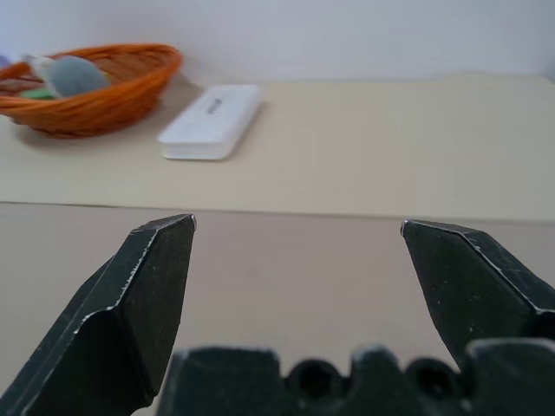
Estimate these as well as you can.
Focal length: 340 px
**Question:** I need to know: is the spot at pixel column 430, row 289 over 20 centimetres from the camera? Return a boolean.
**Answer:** false

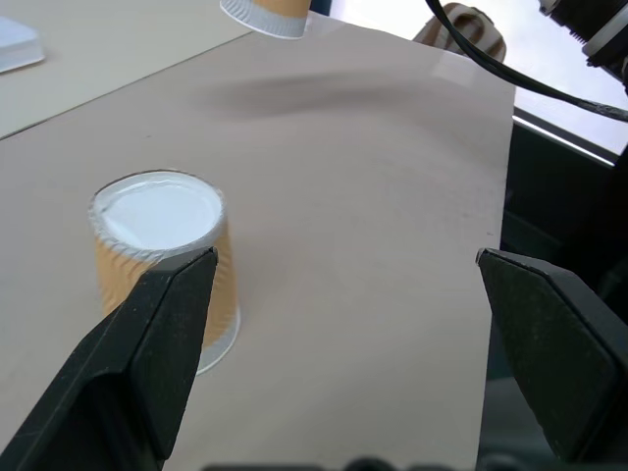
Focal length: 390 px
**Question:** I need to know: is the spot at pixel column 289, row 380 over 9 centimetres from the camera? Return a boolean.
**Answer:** true

